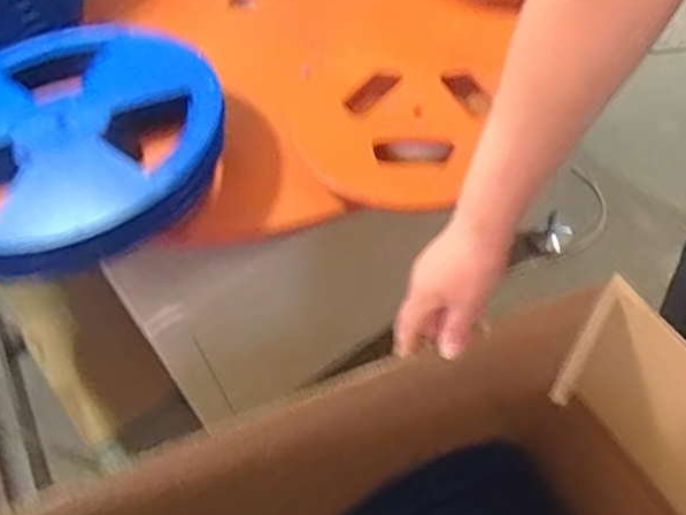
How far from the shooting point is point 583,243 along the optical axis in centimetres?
130.2

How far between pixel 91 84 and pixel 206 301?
10.30 inches

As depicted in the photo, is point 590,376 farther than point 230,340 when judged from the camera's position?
No

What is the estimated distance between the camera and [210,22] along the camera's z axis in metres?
1.03

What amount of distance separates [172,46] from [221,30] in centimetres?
22.5

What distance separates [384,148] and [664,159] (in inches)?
42.04

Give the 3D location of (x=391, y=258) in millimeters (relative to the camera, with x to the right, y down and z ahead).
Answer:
(61, 0, 908)

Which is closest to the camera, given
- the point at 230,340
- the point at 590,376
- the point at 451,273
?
the point at 451,273

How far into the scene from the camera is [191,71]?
77.6 cm

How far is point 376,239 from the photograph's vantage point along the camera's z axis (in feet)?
2.90

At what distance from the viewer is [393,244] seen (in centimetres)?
89.8

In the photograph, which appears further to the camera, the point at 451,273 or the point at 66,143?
the point at 66,143

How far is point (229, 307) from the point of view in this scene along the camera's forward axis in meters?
0.84

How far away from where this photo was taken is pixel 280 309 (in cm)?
87.5

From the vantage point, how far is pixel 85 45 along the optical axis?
33.65 inches

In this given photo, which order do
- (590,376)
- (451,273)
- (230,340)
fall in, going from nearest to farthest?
(451,273)
(590,376)
(230,340)

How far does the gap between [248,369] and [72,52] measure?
16.35 inches

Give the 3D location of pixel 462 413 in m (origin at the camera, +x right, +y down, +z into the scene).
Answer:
(0.126, 0.163, 0.765)

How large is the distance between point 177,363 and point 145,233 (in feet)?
0.63

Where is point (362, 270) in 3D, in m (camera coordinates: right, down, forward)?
(0.025, 0.015, 0.892)

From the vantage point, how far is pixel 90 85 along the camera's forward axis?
79.4cm

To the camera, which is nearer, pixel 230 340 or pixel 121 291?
pixel 121 291

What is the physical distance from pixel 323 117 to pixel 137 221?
225mm
